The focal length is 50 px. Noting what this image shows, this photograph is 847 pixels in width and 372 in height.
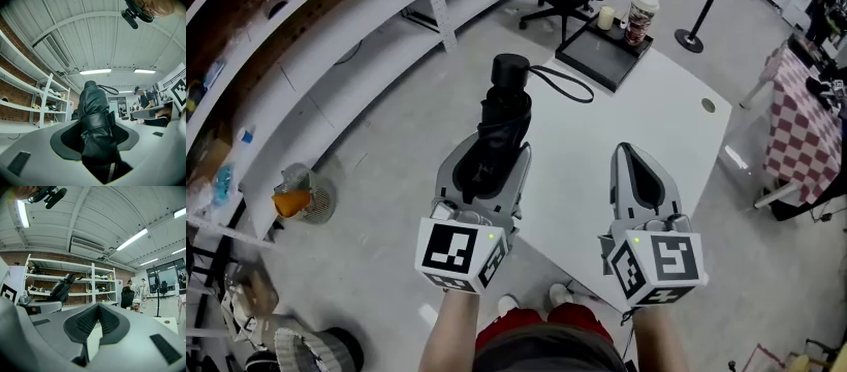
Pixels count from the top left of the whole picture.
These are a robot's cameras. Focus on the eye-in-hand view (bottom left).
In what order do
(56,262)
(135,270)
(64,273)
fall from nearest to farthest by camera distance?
1. (56,262)
2. (64,273)
3. (135,270)

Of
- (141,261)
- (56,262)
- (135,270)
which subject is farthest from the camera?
(135,270)

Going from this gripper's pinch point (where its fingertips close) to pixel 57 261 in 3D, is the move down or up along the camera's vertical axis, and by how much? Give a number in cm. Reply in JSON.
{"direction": "up", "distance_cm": 50.6}

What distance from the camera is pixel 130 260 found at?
316.5 centimetres

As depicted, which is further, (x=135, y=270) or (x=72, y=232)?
(x=135, y=270)

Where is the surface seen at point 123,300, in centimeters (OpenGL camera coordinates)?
(100.4, -73.7, -163.6)

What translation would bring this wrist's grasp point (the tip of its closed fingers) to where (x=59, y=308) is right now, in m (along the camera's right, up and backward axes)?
(-0.103, -0.032, -0.028)

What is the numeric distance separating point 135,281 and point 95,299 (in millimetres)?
3422

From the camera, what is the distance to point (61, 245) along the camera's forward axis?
6.330 feet

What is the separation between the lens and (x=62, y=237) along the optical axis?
1.585 m

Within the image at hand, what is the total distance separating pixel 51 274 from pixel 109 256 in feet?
8.430

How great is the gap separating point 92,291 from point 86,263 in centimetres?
140.1

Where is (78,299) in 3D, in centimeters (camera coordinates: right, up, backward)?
(-56.6, -76.1, -201.3)

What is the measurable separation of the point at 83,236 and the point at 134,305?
230.9 cm

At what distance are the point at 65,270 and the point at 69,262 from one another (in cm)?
63.2

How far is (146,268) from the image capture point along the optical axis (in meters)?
3.492

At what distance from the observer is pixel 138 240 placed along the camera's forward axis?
4.829 feet

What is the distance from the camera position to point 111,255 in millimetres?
2399

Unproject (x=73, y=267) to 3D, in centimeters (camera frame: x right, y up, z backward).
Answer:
(-64.5, 38.0, -180.0)

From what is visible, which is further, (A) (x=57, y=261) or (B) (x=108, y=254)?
(B) (x=108, y=254)

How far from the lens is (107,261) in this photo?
2665mm

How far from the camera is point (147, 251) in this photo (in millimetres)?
1920

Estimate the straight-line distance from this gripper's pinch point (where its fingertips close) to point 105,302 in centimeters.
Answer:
208.8

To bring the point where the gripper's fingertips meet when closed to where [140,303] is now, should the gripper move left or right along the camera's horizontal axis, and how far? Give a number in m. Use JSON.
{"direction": "right", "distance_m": 0.502}

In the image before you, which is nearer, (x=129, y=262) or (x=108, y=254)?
(x=108, y=254)

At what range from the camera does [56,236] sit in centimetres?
151.3

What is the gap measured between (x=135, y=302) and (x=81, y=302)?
191.5 centimetres
